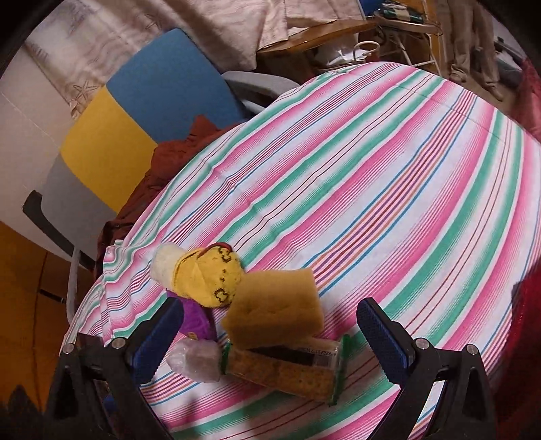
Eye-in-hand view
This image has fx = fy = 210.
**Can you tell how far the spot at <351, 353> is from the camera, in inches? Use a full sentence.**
The camera sees the spot at <351, 353> at a depth of 5.3 inches.

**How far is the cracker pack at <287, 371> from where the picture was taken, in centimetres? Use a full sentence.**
In this image, the depth of the cracker pack at <287, 371> is roughly 13.4 centimetres.

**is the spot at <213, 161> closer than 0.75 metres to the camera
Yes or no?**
yes

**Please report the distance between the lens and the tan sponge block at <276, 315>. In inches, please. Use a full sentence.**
The distance between the lens and the tan sponge block at <276, 315> is 5.0 inches.

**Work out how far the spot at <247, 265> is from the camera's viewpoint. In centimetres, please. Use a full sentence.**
The spot at <247, 265> is at a depth of 21.4 centimetres.

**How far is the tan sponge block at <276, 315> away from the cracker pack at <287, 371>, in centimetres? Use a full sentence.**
The Euclidean distance from the tan sponge block at <276, 315> to the cracker pack at <287, 371> measures 5.2 centimetres.

